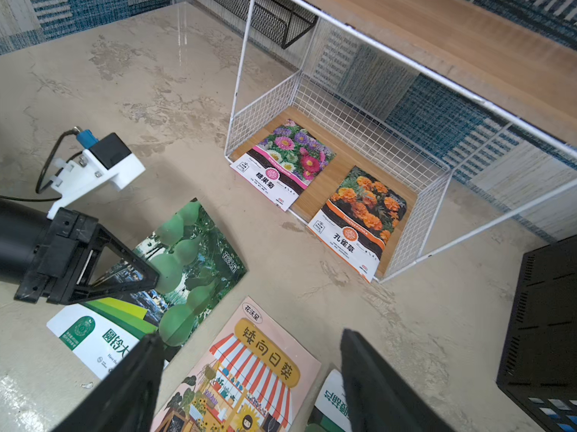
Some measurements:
Q: to point at the striped-awning bag @ (259, 375) how must the gripper move in left right and up down
Options: 7 mm to the right, 202 mm up | 7 mm to the right, 202 mm down
A: 7 mm to the right, 202 mm down
Q: Is the fingertip distance to the marigold bag @ (362, 217) shorter than 170 mm?
Options: Yes | No
A: No
Q: The green gourd seed bag @ (195, 253) and the pink-flower bag @ (283, 162), which one is more close to the robot fingers?
Options: the green gourd seed bag | the pink-flower bag
A: the green gourd seed bag
Q: From this vantage point, how far off is the striped-awning bag @ (259, 375)?
Options: 169 mm | 286 mm
A: 286 mm
